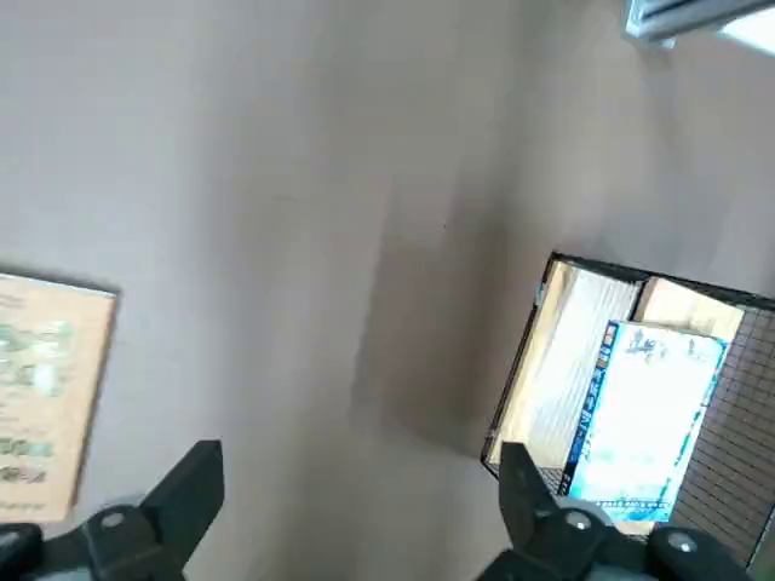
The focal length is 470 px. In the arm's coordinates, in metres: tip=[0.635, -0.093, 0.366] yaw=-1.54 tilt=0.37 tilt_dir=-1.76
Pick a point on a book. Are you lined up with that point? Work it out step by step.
Book: at (655, 374)
Where the gripper would land: (264, 280)
Gap right in the image ~ 0.381 m
Gap up in the image ~ -0.102 m
Image right, in the arm's axes = (cos(yaw), sin(yaw)) = (cos(-1.54), sin(-1.54)) = (0.031, -1.000)
Image up, in the arm's axes = (-sin(yaw), cos(yaw)) = (1.000, 0.031)
Move = gap right * image right + gap up * image up = 0.381 * (0.031, -1.000) + (-0.102) * (1.000, 0.031) = (-0.090, -0.384) m
Goal = tip + move = (0.635, -0.093) + (-0.090, -0.384) = (0.545, -0.477) m
Length of the move = sqrt((-0.090)**2 + (-0.384)**2) = 0.394 m
Lined up (within 0.02 m)? 0.394 >= 0.02, so no
